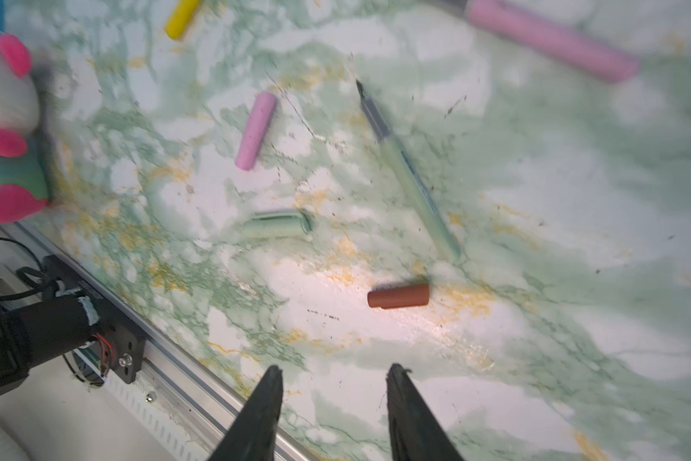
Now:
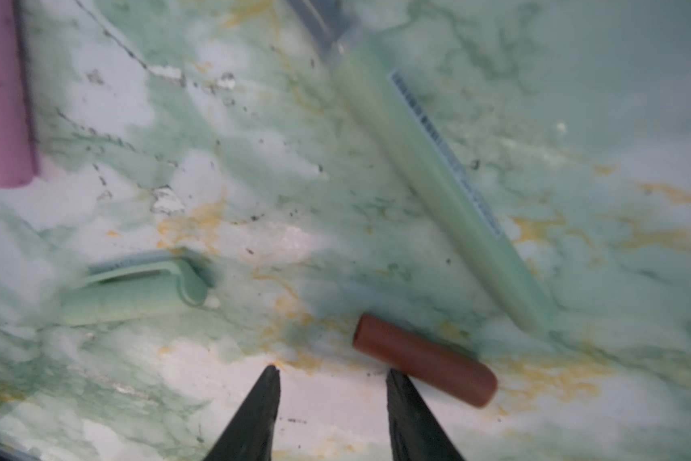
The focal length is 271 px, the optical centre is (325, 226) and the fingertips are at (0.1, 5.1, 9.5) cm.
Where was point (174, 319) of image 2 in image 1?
[286, 245]
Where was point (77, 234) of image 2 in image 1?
[256, 196]
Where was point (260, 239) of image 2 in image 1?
[339, 209]
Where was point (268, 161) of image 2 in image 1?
[350, 175]
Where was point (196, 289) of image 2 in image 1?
[306, 227]
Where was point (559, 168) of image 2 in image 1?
[464, 193]
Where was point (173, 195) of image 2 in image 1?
[307, 184]
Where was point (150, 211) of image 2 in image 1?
[294, 190]
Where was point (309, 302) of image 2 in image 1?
[355, 243]
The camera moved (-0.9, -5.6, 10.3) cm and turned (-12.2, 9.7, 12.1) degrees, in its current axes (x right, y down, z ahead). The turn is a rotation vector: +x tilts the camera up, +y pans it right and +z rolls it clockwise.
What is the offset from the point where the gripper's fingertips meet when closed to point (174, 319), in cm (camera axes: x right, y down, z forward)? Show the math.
Match in image 1: (286, 245)
Lens distortion: small
Without the rotation = (286, 245) rotated by (12.2, -9.7, -12.1) degrees = (236, 200)
Disparity in y = 200 − 319 = -119 px
Pixels from centre = 200 − 226 = -26 px
Depth = (focal length × move down − pixels from centre × move ahead) ÷ disparity = (271 × (-5.6) − (-26) × 10.3) ÷ (-119) = (-1517.6 − (-267.8)) ÷ (-119) = -1249.8 ÷ (-119) = 10.5 cm
Right of the camera ≈ -5.9 cm
Down from the camera ≈ 3.4 cm
From the fingertips = (right, down, depth) − fingertips = (-5.9, 3.4, 10.5) − (0.1, 5.1, 9.5) = (-6.0, -1.7, 1.0) cm
Would closing now pinch that exact spot? no
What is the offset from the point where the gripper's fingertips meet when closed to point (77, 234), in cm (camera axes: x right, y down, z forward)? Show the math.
Match in image 1: (256, 196)
Lens distortion: small
Without the rotation = (256, 196) rotated by (12.2, -9.7, -12.1) degrees = (188, 154)
Disparity in x = 188 − 77 = 111 px
Pixels from centre = 188 − 325 = -137 px
Depth = (focal length × move right − pixels from centre × move ahead) ÷ disparity = (271 × (-0.9) − (-137) × 10.3) ÷ 111 = (-243.9 − (-1411.1)) ÷ 111 = 1167.2 ÷ 111 = 10.5 cm
Right of the camera = (x − centre x) × depth ÷ focal length = (77 − 325) × 10.5 ÷ 271 = -9.6 cm
Down from the camera = (y − centre y) × depth ÷ focal length = (234 − 226) × 10.5 ÷ 271 = 0.3 cm
From the fingertips = (right, down, depth) − fingertips = (-9.6, 0.3, 10.5) − (0.1, 5.1, 9.5) = (-9.7, -4.8, 1.0) cm
Would closing now pinch that exact spot? no
